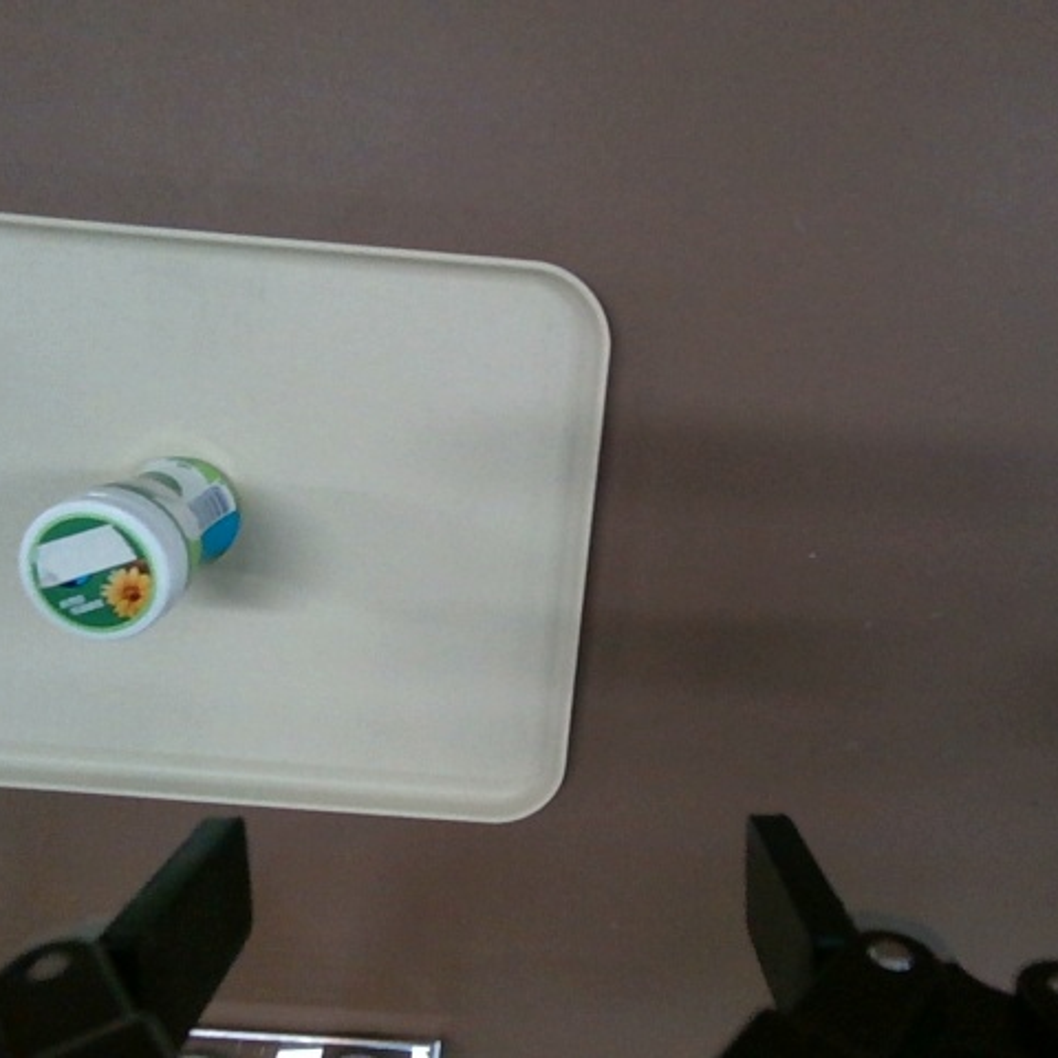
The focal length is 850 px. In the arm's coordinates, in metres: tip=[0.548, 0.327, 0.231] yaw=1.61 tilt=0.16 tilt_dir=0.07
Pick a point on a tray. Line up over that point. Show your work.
Tray: at (395, 402)
Going straight down, the gripper lands at: (531, 499)
Error right in the image ≈ -0.058 m
Error up in the image ≈ 0.045 m
Image right, in the arm's axes = (cos(yaw), sin(yaw)) = (cos(1.61), sin(1.61)) = (-0.039, 0.999)
Image up, in the arm's axes = (-sin(yaw), cos(yaw)) = (-0.999, -0.039)
Move = error right * image right + error up * image up = -0.058 * (-0.039, 0.999) + 0.045 * (-0.999, -0.039) = (-0.043, -0.060) m
Goal = tip + move = (0.548, 0.327) + (-0.043, -0.060) = (0.505, 0.267) m
Length of the move = sqrt((-0.043)^2 + (-0.060)^2) = 0.074 m
Lined up to begin with (within 0.02 m)? 0.074 >= 0.02, so no
